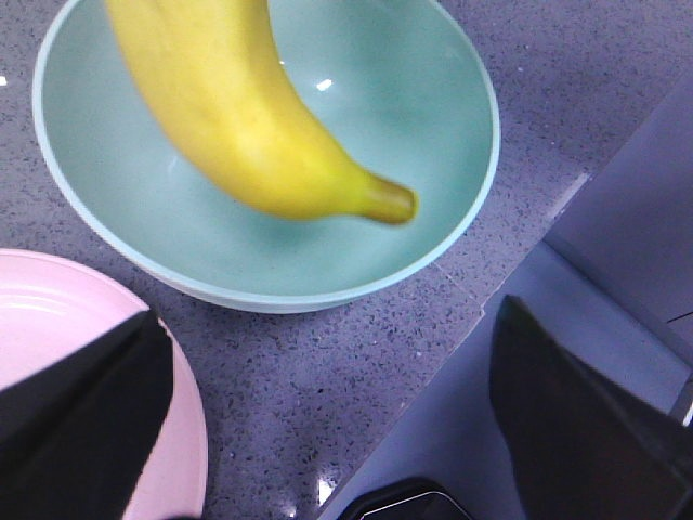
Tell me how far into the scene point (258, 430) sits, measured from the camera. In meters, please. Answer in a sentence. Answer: Point (258, 430) has a depth from the camera of 0.252 m.
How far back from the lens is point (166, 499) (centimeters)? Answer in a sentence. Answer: Point (166, 499) sits 21.8 cm from the camera.
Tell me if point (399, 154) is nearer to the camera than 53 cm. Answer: yes
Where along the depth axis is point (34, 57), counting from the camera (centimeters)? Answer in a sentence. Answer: Measured from the camera, point (34, 57) is 31.5 cm away.
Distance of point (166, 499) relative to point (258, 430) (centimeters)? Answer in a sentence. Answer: The estimated distance from point (166, 499) to point (258, 430) is 4.9 cm.
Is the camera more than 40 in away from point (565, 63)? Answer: no
